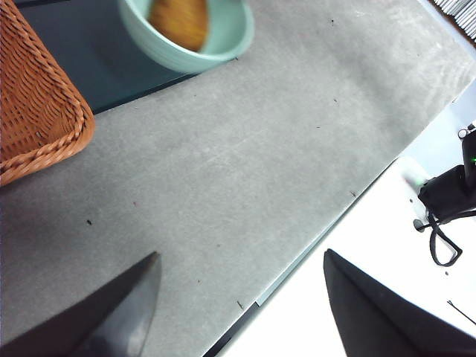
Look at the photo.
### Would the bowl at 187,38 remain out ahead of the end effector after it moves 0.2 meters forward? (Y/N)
Y

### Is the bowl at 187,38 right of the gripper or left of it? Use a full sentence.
The side of the gripper that the bowl at 187,38 is on is the left.

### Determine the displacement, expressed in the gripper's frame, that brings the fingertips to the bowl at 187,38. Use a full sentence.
In the end effector's own frame, reaching the bowl at 187,38 takes a move of 0.067 meters to the left, 0.087 meters up and 0.324 meters forward.

